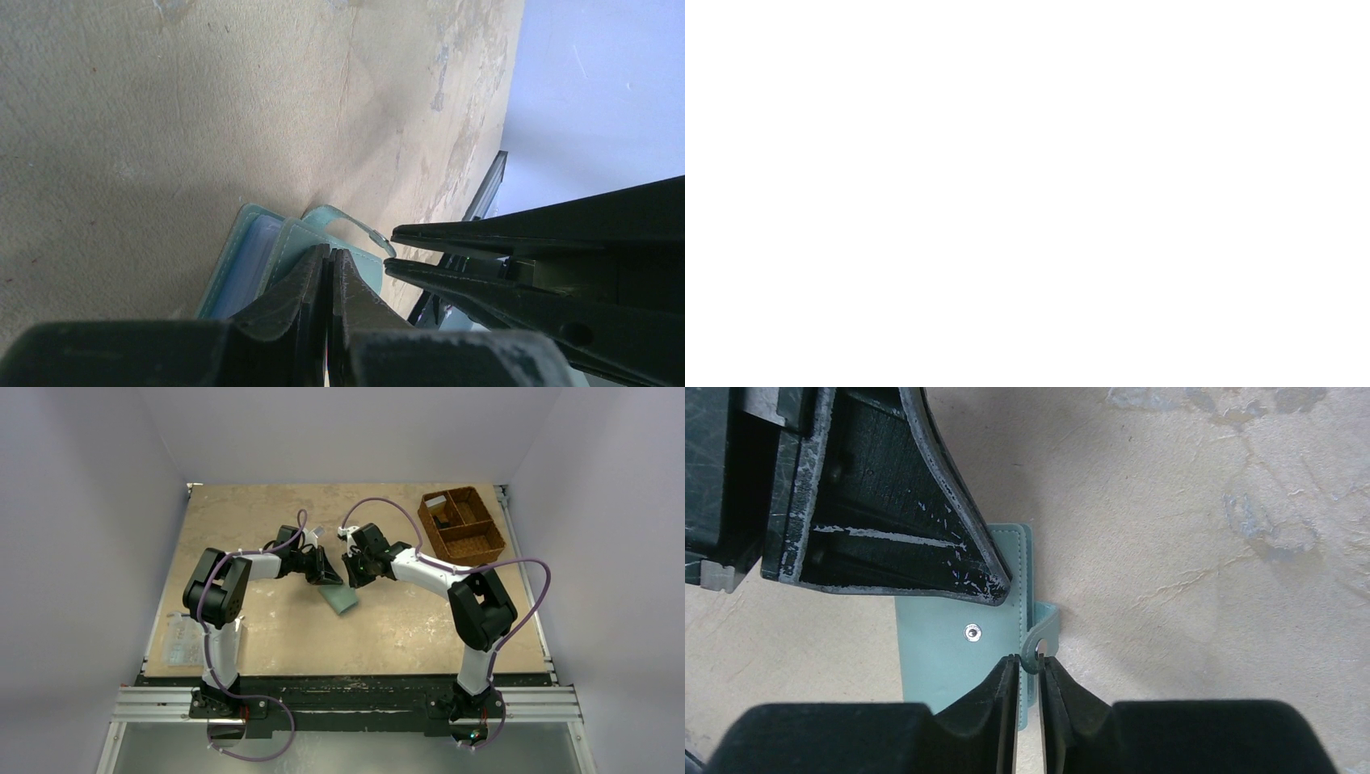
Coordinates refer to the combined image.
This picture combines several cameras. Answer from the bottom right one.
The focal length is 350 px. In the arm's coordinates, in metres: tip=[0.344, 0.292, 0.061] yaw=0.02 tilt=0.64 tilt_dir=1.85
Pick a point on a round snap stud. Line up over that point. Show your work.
Round snap stud: at (971, 632)
Going straight down, the gripper lands at: (1030, 665)
Offset right in the image ≈ -0.032 m
Offset up in the image ≈ 0.010 m
Image right, in the arm's axes = (cos(yaw), sin(yaw)) = (cos(0.02), sin(0.02)) = (1.000, 0.020)
Image up, in the arm's axes = (-sin(yaw), cos(yaw)) = (-0.020, 1.000)
Move = offset right * image right + offset up * image up = -0.032 * (1.000, 0.020) + 0.010 * (-0.020, 1.000) = (-0.032, 0.009) m
Target = tip + move = (0.344, 0.292) + (-0.032, 0.009) = (0.312, 0.301) m
Length of the move = sqrt((-0.032)^2 + 0.009^2) = 0.033 m
Lined up to begin with (within 0.02 m)? 0.033 >= 0.02, so no
